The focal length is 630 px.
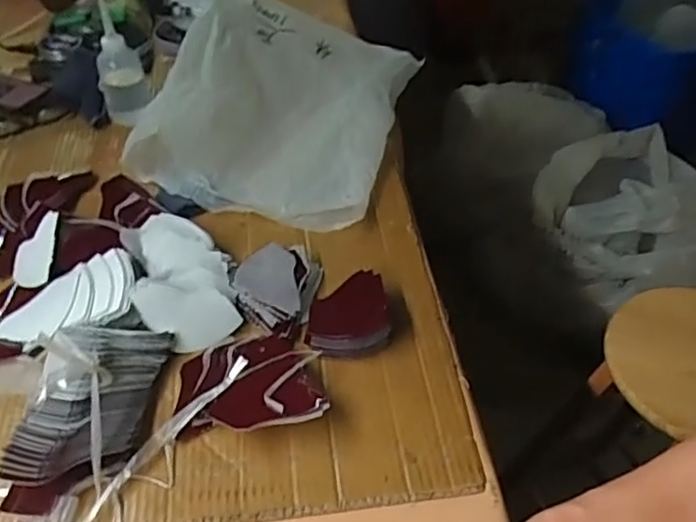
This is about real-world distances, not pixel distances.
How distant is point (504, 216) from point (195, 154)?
1.08 m

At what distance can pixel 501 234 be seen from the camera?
5.418 ft

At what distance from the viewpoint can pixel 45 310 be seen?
653 mm

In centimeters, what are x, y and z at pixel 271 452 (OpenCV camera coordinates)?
(-7.0, 17.8, 56.8)

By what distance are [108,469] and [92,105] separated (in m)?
0.60

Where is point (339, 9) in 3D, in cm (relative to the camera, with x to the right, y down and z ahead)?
(-1.8, -54.4, 142.3)

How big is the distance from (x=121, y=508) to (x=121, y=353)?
0.481ft

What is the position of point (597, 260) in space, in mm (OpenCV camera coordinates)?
(622, 2, 1562)

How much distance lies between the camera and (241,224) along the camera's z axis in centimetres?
78.9

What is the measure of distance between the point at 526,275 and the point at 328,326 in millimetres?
1060

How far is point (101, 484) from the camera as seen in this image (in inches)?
21.10

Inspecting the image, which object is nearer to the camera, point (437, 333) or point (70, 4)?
point (437, 333)

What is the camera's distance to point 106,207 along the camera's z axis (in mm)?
809

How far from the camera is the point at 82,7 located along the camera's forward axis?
1093 millimetres

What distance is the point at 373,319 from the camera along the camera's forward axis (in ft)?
2.13

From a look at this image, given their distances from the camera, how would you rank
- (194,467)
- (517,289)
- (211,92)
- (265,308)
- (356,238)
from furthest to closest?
(517,289) → (211,92) → (356,238) → (265,308) → (194,467)

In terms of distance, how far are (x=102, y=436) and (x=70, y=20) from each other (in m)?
0.81

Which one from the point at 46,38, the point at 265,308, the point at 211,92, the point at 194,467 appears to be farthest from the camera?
the point at 46,38

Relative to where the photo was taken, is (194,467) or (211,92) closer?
(194,467)

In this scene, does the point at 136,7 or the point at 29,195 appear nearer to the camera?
the point at 29,195

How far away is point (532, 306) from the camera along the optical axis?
5.149 ft

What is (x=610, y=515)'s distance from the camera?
378mm

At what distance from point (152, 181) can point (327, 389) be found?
15.77 inches
